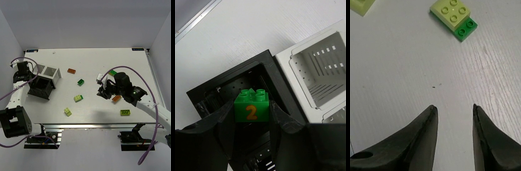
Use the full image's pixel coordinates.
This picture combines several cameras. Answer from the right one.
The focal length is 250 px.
Q1. Quick one: depth of the spot at column 430, row 118? Reply in plain English.
A1. The camera is 12.3 cm from the spot at column 430, row 118.

Q2. Determine whether the spot at column 441, row 7 is positioned at a distance of less than 70 cm from the camera. Reply YES or NO.
A2. YES.

Q3. I'd like the distance from the camera to the spot at column 518, row 127. Reply in plain English.
A3. Depth: 32.2 cm.

Q4. How far is the spot at column 518, row 127 to the spot at column 430, row 118? Reply in plain English.
A4. Estimated: 23.4 cm.

Q5. How far away from the viewer does the spot at column 435, row 53 sit? Reply in plain English.
A5. Somewhere near 34.2 cm.

